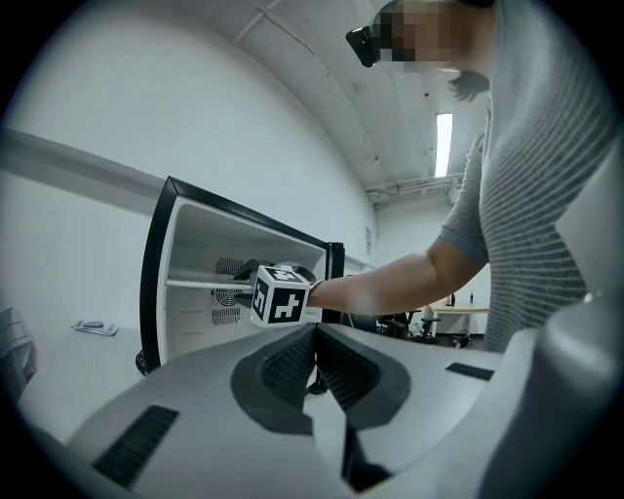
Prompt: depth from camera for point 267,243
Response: 35.7 cm

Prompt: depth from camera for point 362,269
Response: 286.6 cm

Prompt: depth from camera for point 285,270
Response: 24.7 cm

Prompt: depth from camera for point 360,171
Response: 251.0 cm

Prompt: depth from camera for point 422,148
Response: 186.8 cm

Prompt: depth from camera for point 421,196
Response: 294.6 cm

